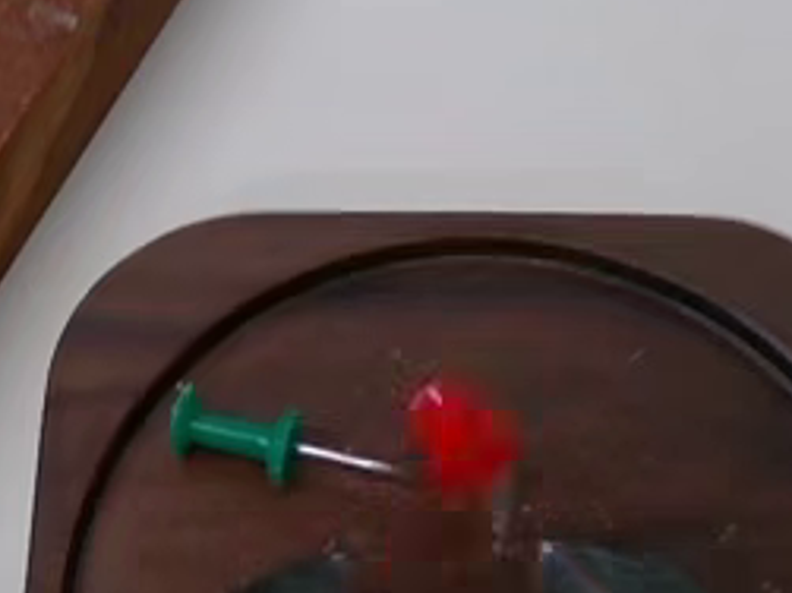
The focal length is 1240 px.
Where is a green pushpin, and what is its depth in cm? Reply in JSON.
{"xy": [266, 443], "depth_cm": 12.1}
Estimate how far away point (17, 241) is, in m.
0.140
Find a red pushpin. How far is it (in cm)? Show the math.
Position in the image: (471, 446)
Edges: (414, 396), (498, 481)
Size in the image = sqrt((498 - 414)**2 + (481 - 396)**2) = 120 px
Real size ~ 1.2 cm
Depth = focal length * real size / size in the image = 1240 * 1.2 / 120 = 12.4 cm
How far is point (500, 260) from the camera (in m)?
0.132
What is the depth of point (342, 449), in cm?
12.3
